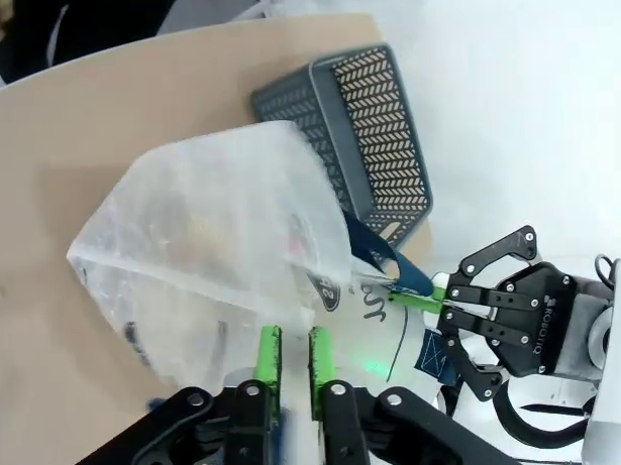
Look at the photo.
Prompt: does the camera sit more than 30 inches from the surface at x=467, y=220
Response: Yes

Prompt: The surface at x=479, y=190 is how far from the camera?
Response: ~55.4 inches

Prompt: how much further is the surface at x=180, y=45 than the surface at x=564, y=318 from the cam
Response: ~8.0 inches

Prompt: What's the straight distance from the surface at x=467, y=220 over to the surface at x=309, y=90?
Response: ~52.2 inches

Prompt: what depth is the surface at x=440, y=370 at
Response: ~9.9 inches

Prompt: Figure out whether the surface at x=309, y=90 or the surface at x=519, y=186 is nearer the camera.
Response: The surface at x=309, y=90

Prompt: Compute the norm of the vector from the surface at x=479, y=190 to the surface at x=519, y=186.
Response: ~7.0 inches

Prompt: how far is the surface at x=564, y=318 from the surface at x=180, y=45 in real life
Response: ~19.2 inches

